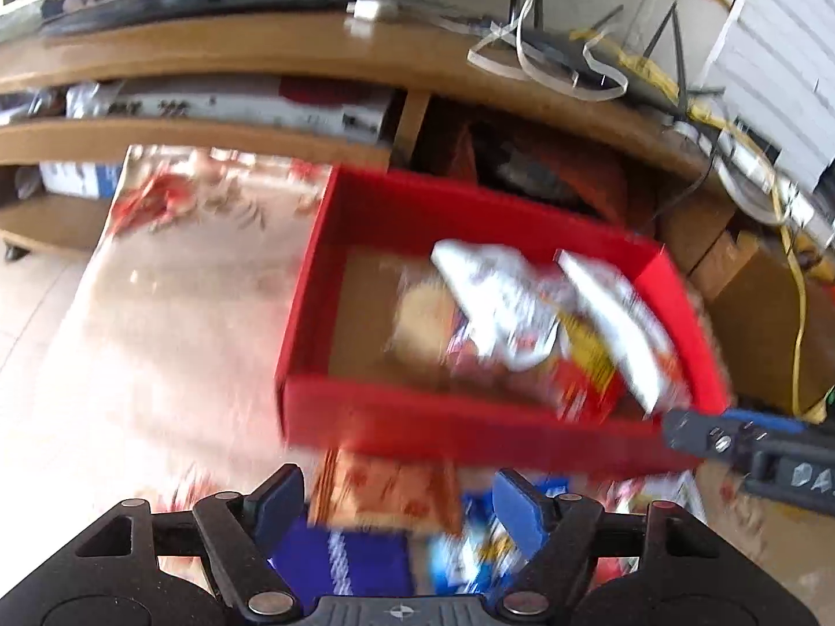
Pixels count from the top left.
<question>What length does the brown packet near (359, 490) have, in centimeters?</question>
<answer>Approximately 7.7 cm.</answer>
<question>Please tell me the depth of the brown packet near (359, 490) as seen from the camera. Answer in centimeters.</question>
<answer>Roughly 21.3 cm from the viewpoint.</answer>
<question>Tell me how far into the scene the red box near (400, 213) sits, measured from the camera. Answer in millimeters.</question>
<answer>305 mm, roughly.</answer>
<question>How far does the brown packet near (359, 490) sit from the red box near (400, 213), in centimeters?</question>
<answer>Straight line: 20.1 cm.</answer>
